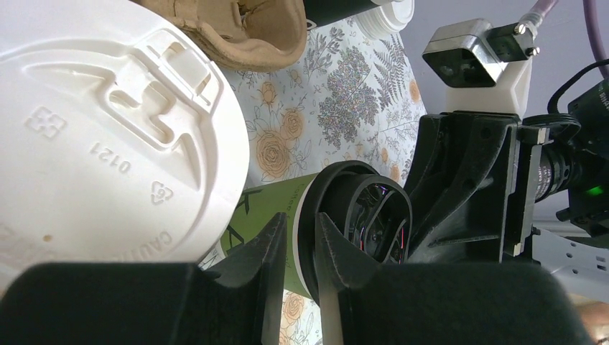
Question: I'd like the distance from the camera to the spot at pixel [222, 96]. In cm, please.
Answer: The spot at pixel [222, 96] sits about 10 cm away.

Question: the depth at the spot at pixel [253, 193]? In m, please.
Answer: The spot at pixel [253, 193] sits about 0.21 m away.

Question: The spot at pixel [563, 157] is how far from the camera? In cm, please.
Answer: 22 cm.

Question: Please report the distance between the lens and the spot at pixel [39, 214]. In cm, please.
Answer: The depth is 7 cm.

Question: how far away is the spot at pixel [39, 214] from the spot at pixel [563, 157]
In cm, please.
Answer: roughly 29 cm

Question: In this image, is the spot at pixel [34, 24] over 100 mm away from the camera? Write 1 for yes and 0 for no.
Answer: 0

